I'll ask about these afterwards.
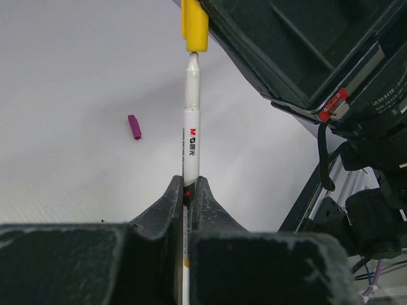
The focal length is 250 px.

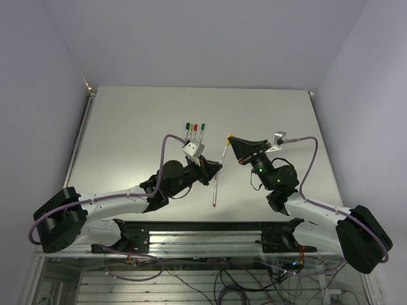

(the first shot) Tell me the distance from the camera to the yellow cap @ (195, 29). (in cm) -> 12.0
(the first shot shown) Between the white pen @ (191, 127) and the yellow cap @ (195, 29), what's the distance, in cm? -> 4.8
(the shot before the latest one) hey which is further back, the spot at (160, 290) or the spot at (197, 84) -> spot at (197, 84)
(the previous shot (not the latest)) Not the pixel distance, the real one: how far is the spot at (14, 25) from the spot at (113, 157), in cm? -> 27.8
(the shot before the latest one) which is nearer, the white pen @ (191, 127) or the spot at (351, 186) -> white pen @ (191, 127)
